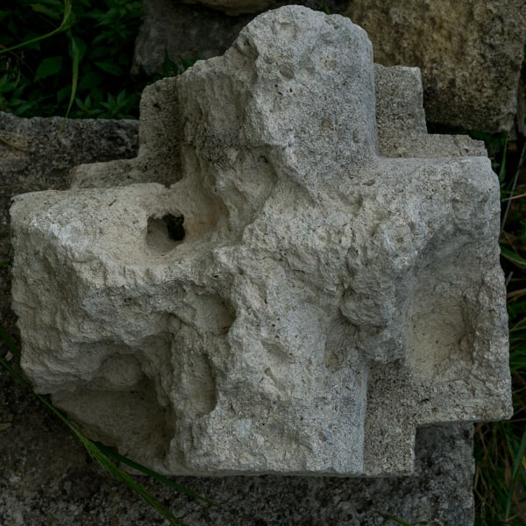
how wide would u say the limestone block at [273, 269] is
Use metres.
About 0.400 metres
